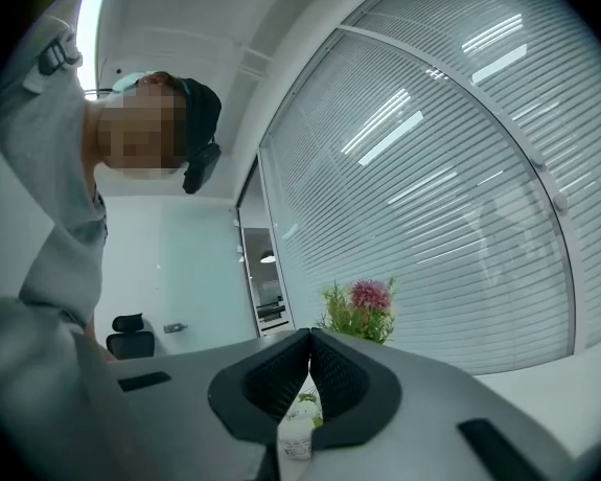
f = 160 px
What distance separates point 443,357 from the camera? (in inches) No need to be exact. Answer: 11 in.
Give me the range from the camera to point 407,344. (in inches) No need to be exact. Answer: 14 in.
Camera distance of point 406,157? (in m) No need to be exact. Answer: 0.38 m.
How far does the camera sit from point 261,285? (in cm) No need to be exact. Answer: 221 cm.
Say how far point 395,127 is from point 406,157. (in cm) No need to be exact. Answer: 12 cm.
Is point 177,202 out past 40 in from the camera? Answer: Yes.
